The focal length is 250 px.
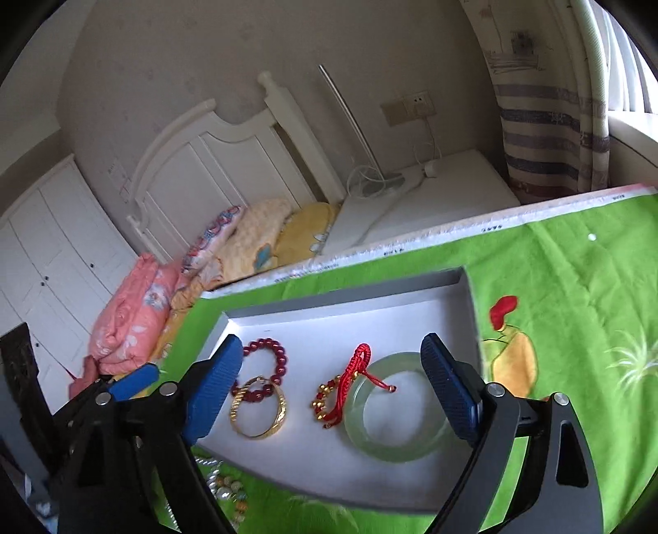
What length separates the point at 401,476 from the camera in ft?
0.372

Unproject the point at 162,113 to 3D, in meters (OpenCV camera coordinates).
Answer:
(-0.834, -0.783, 0.866)

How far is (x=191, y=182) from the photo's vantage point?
1.073m

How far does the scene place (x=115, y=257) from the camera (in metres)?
1.597

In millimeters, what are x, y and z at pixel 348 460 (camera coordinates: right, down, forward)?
(12, 128, 137)

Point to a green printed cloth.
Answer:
(575, 288)

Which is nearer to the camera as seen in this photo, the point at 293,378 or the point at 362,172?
the point at 293,378

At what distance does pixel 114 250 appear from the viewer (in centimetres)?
159.6

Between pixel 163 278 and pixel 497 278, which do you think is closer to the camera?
pixel 497 278

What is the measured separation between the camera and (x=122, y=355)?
75.0cm

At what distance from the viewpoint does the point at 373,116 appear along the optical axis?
29.36 inches

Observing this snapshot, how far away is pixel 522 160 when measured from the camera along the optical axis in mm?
425

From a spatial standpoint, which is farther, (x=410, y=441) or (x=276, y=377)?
(x=276, y=377)

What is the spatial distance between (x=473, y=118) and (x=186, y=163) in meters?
1.231

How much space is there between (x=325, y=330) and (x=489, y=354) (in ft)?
0.493

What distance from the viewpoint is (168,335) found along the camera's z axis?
0.865 meters

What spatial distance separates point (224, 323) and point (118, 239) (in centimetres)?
220.4

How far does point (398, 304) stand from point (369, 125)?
0.775 meters
